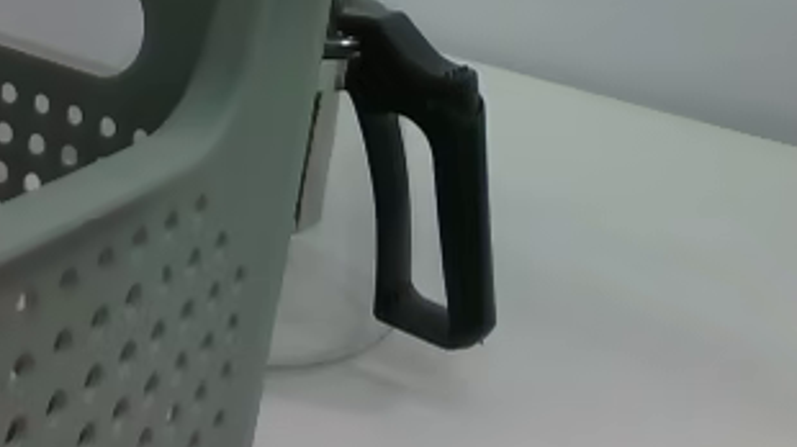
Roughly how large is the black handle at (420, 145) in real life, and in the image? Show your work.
True span: about 11.0 cm
Edges: (402, 13), (449, 349)
Apparent span = sqrt((449 - 402)^2 + (349 - 13)^2) = 339 px
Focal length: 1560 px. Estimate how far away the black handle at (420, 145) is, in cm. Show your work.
Depth = focal length * true span / apparent span = 1560 * 11.0 / 339 = 50.6 cm
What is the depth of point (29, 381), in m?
0.232
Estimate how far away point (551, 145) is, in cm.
79.6
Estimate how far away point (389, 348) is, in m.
0.551
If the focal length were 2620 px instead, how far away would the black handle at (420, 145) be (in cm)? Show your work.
Depth = focal length * true span / apparent span = 2620 * 11.0 / 339 = 85.0 cm
